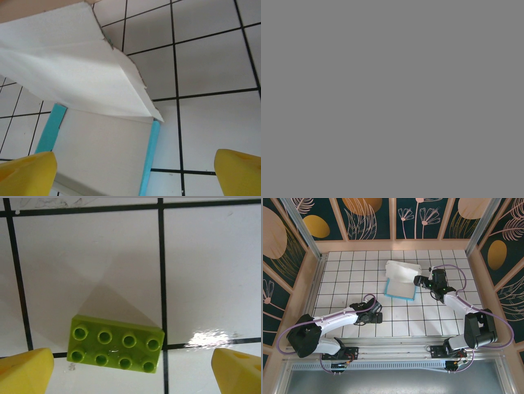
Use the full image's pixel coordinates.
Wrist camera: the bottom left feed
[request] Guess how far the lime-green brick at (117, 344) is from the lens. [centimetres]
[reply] 10.8 centimetres.
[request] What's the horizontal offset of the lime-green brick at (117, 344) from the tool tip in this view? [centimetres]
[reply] 1.0 centimetres to the left.
